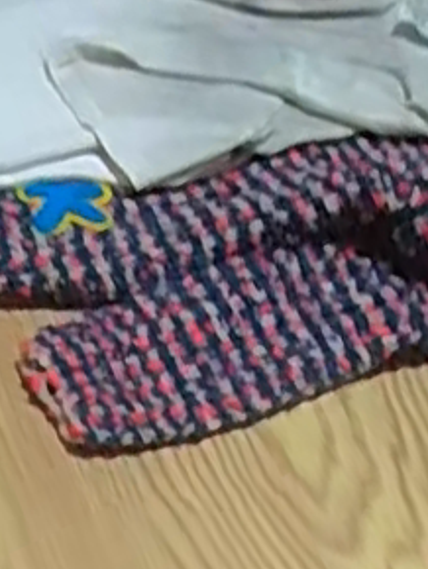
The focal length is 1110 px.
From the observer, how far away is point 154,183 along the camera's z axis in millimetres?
584

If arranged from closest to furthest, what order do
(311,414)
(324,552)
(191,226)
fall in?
(324,552), (311,414), (191,226)

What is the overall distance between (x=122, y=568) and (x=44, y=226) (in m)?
0.199

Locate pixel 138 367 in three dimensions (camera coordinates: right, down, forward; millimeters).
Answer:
(-33, 36, 480)

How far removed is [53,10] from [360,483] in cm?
36.0

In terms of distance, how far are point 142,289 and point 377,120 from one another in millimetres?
200

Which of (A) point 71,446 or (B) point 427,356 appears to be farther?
(B) point 427,356

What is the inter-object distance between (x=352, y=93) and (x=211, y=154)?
0.346 ft

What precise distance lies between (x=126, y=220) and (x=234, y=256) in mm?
60

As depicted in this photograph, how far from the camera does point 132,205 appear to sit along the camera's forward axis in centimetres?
57.5

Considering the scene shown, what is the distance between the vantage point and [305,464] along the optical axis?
472mm

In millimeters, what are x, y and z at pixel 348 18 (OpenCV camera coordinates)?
(87, -174, 767)

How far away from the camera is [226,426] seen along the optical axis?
1.557ft

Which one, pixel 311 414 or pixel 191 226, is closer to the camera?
pixel 311 414

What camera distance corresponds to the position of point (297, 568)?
1.396ft

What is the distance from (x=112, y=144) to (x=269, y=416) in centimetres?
19.8

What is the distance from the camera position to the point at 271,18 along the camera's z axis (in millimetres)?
733

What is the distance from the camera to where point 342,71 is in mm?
659

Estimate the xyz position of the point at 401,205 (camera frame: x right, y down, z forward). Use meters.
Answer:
(0.089, -0.037, 0.549)

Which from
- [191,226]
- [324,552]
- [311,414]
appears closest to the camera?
[324,552]

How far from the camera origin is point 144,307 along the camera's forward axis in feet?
1.675

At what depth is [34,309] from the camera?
1.690 feet
